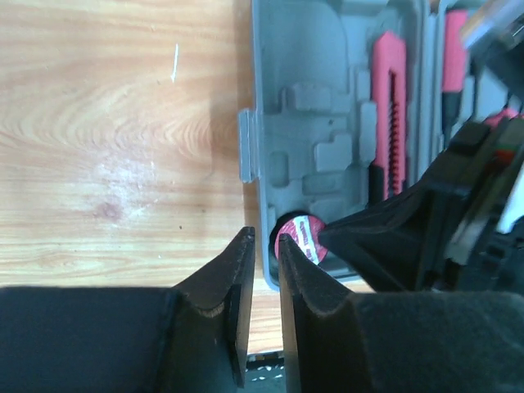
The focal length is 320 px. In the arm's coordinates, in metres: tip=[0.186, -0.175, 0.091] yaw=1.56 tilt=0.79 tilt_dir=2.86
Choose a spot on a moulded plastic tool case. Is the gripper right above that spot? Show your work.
Moulded plastic tool case: at (308, 134)
Going straight down, the gripper lands at: (236, 211)
Error right in the image: about 0.045 m
Error up in the image: about 0.054 m
Image right, in the arm's axes = (cos(yaw), sin(yaw)) = (cos(1.56), sin(1.56)) = (0.011, 1.000)
Image up, in the arm's axes = (-sin(yaw), cos(yaw)) = (-1.000, 0.011)
Move = error right * image right + error up * image up = 0.045 * (0.011, 1.000) + 0.054 * (-1.000, 0.011) = (-0.054, 0.046) m
Target = tip + move = (0.186, -0.175) + (-0.054, 0.046) = (0.132, -0.129) m
Distance to move = sqrt((-0.054)^2 + 0.046^2) = 0.071 m
Lined up (within 0.02 m)? 0.071 >= 0.02, so no
